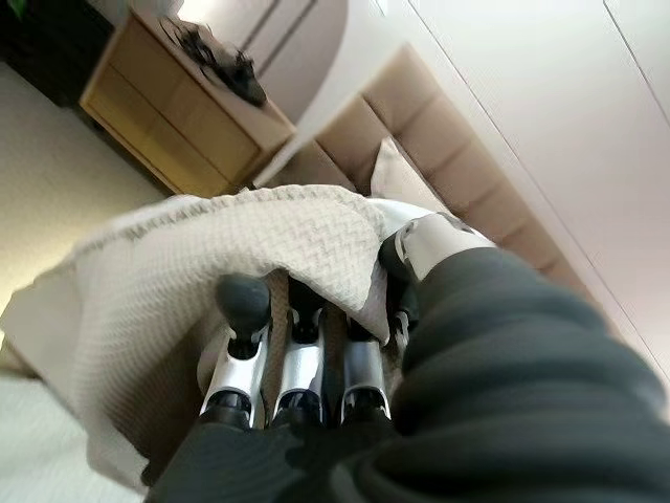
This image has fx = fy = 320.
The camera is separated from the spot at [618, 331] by 4.3 ft.
